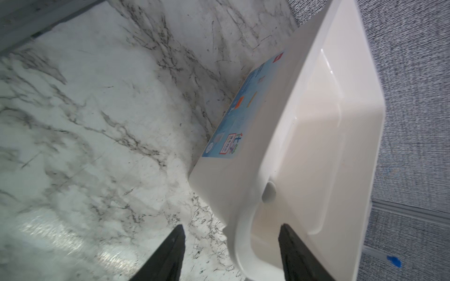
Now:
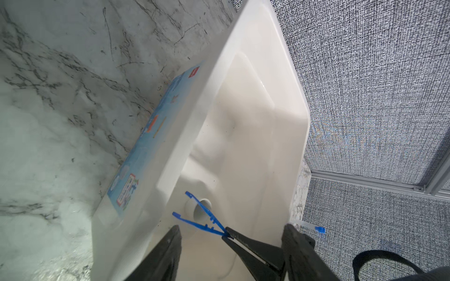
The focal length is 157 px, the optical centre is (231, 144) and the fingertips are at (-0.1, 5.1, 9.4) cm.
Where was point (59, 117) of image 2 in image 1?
[178, 92]
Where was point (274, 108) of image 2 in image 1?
[343, 100]
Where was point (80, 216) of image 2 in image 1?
[177, 170]
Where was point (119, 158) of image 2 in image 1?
[207, 131]
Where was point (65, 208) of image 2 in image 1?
[170, 160]
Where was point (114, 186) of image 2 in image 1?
[210, 149]
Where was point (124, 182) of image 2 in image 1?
[223, 141]
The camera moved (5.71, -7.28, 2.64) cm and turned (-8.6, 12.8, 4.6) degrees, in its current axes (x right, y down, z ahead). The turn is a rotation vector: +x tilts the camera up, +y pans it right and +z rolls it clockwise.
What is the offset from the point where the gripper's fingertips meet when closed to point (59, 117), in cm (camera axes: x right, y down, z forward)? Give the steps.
Same point in image 1: (178, 92)
Lens distortion: small
Without the rotation = (178, 92) rotated by (8.6, -12.8, -4.6) degrees = (123, 63)
Disparity in x = 123 - 59 = 64 px
Pixels from centre = 123 - 231 = -108 px
Depth = (focal length * move right - pixels from centre * move ahead) / disparity = (157 * 5.71 - (-108) * 2.64) / 64 = (896.47 - (-285.12)) / 64 = 1181.59 / 64 = 18.5 cm
Right of the camera: about -20.3 cm
Down from the camera: about -3.0 cm
From the fingertips = (right, down, depth) - fingertips = (-20.3, -3.0, 18.5) - (-0.1, 5.1, 9.4) = (-20.2, -8.1, 9.1) cm
If I closed now, would that point be between the fingertips? no
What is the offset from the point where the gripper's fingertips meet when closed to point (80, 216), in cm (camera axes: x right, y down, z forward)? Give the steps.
Same point in image 1: (177, 170)
Lens distortion: small
Without the rotation = (177, 170) rotated by (8.6, -12.8, -4.6) degrees = (137, 154)
Disparity in y = 154 - 216 = -62 px
Pixels from centre = 154 - 144 = 10 px
Depth = (focal length * move down - pixels from centre * move ahead) / disparity = (157 * (-7.28) - 10 * 2.64) / (-62) = (-1142.96 - 26.4) / (-62) = -1169.36 / (-62) = 18.9 cm
Right of the camera: about -18.3 cm
Down from the camera: about 8.2 cm
From the fingertips = (right, down, depth) - fingertips = (-18.3, 8.2, 18.9) - (-0.1, 5.1, 9.4) = (-18.2, 3.1, 9.5) cm
If I closed now, would that point be between the fingertips? no
